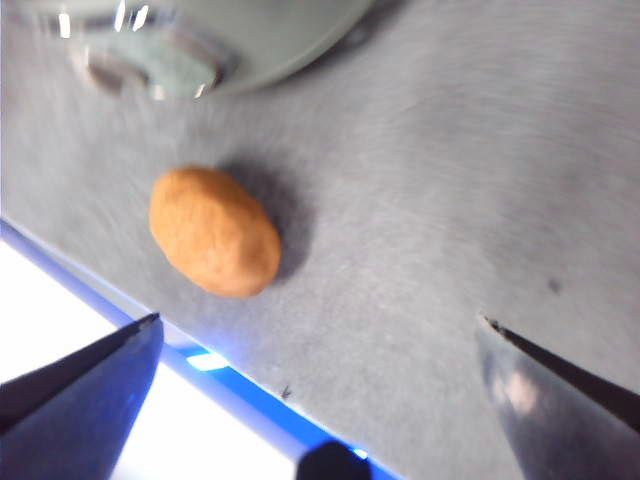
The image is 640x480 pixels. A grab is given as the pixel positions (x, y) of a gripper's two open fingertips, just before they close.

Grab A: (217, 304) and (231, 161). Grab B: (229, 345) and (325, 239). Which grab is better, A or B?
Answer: A

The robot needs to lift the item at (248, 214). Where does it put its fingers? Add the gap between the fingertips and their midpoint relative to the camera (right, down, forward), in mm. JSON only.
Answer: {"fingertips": [[179, 274], [267, 184]], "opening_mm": 84, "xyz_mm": [-66, -5, 278]}

